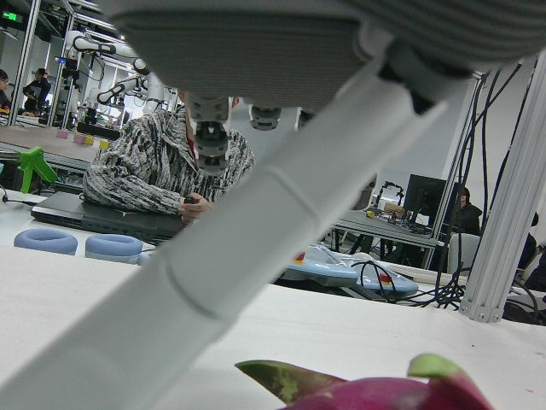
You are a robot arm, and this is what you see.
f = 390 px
dist the spot at pixel (341, 281) to the spot at pixel (216, 158)? Measure in centimeters. A rough figure will do. Don't use digits.
Answer: Fifty-two centimetres.
The fruit at (384, 395) is how far from the camera? Measure in centimeters. A rough figure will do. Don't use digits.
Answer: Sixteen centimetres.
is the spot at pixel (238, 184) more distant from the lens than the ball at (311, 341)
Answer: No ball visible.
